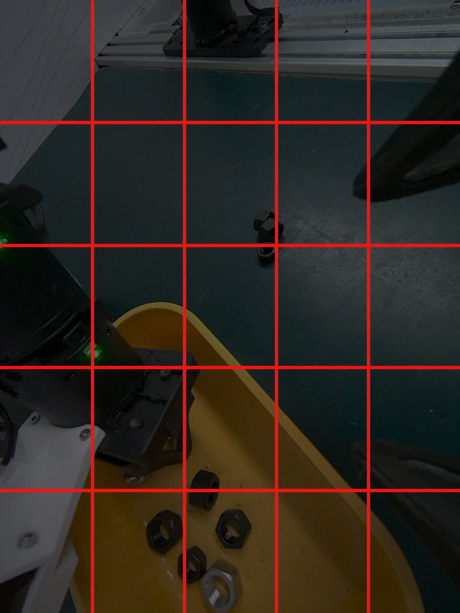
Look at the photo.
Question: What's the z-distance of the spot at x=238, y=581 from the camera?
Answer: 168 mm

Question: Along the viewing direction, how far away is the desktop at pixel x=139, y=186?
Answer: 368 mm

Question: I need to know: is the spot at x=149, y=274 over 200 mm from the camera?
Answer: yes

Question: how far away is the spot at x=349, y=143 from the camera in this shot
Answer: 282 mm

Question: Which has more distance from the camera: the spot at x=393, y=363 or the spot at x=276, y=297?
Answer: the spot at x=276, y=297

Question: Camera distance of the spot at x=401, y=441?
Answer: 175 mm

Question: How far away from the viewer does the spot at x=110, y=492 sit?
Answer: 205 mm

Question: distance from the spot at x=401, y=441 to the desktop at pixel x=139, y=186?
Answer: 397 mm

